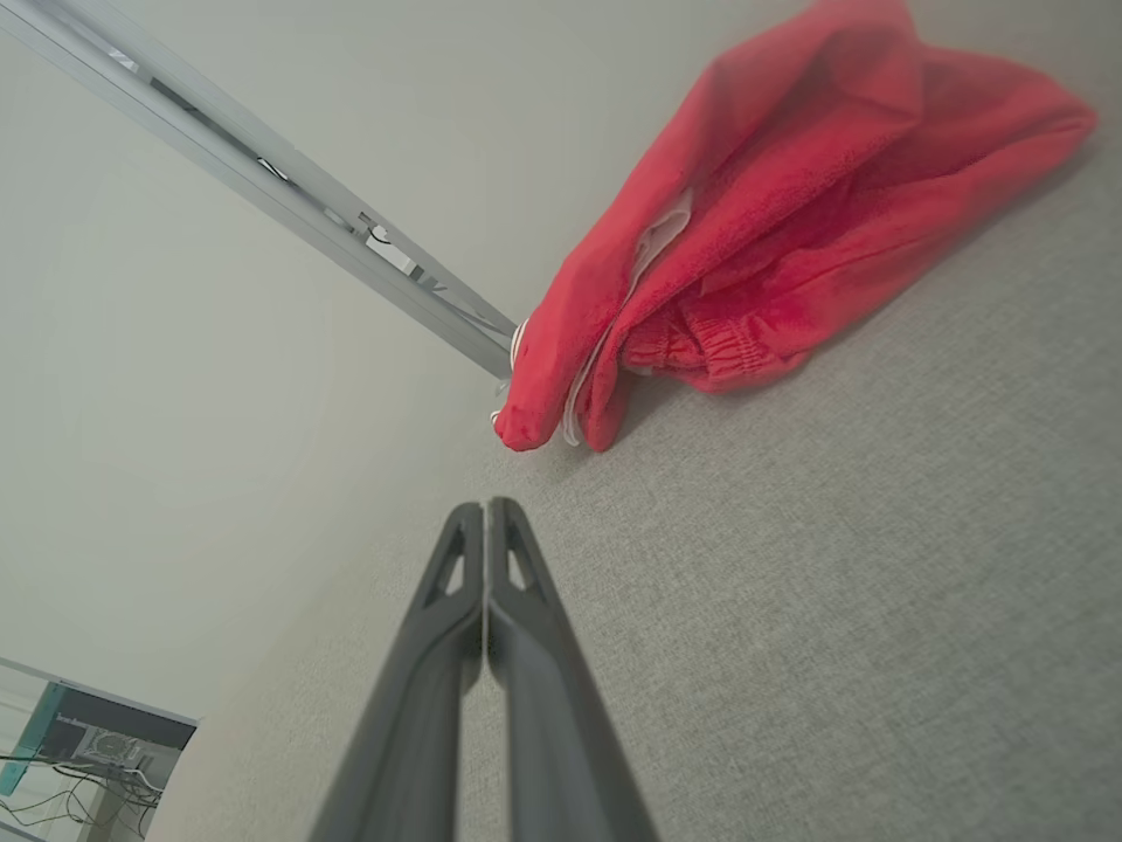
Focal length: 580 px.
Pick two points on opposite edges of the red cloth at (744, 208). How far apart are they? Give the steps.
Real size: about 9.5 cm
Endpoints: (672, 118), (841, 330)
Size in pixels = sqrt((841 - 672)^2 + (330 - 118)^2) = 271 px
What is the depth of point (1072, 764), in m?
0.104
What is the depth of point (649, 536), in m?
0.220
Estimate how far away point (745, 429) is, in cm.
21.0
